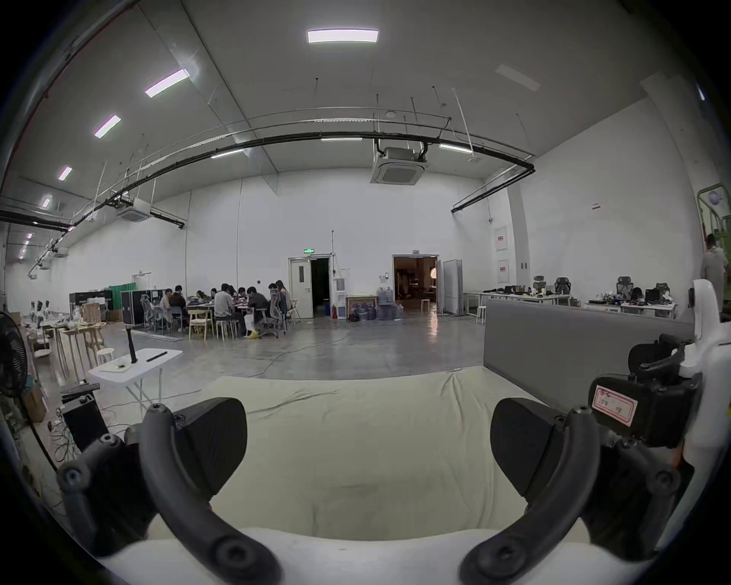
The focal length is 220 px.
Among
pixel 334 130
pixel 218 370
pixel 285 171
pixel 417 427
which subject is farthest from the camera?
pixel 285 171

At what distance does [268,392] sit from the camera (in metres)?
1.15

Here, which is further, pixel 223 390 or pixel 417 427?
pixel 223 390

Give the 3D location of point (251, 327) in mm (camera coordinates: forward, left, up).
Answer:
(4415, 2575, -779)

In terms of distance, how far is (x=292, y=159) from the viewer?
6018mm

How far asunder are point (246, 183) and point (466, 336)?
8636 mm

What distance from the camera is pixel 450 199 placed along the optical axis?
24.228ft

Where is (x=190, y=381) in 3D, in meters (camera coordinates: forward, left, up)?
(1.997, 2.201, -1.117)

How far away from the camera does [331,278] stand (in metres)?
7.07

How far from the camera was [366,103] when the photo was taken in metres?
3.68

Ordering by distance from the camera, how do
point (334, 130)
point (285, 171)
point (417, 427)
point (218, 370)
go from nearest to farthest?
1. point (417, 427)
2. point (218, 370)
3. point (334, 130)
4. point (285, 171)

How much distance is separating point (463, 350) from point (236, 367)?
3.55 m

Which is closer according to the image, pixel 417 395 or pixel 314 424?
pixel 314 424

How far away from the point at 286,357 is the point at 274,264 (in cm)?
458.9

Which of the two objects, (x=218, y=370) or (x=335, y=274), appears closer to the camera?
(x=218, y=370)

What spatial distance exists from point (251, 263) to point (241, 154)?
3707 mm

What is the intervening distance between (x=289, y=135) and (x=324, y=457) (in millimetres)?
4228

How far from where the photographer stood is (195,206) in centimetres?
645.8

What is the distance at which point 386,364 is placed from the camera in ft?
9.70

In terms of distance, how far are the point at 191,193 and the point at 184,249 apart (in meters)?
2.36

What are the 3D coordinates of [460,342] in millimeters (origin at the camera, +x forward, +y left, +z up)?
(3765, -1777, -937)

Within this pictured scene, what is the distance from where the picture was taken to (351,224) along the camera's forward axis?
7.12m

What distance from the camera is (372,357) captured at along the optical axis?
3.30 metres
